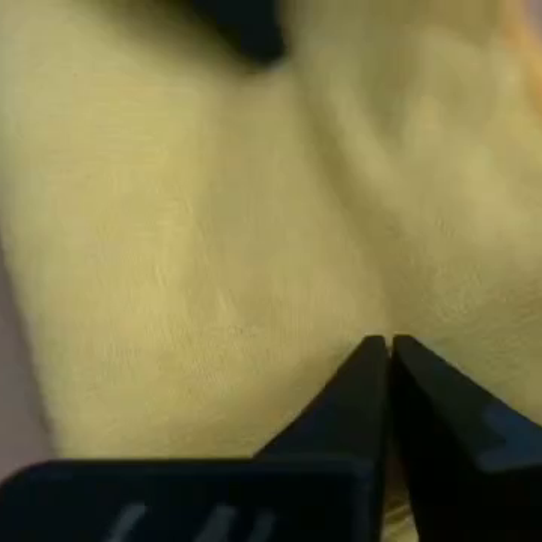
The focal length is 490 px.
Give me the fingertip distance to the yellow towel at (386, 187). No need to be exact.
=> around 4cm
